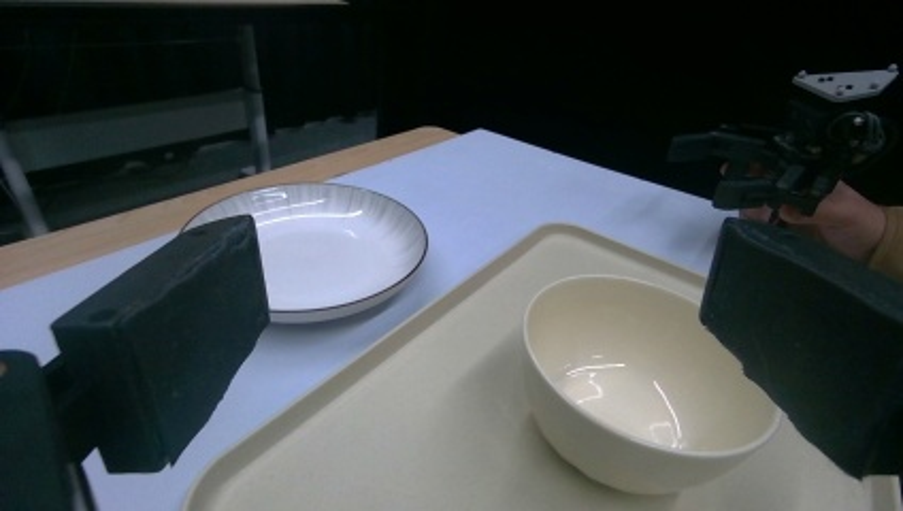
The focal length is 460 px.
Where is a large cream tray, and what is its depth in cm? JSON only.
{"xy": [412, 435], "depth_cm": 24.6}
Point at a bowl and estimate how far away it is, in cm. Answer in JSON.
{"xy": [652, 416], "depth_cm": 26.8}
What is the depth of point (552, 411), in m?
0.207
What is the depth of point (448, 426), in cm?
25.4
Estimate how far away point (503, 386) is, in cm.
28.2
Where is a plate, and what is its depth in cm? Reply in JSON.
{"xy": [339, 235], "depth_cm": 40.1}
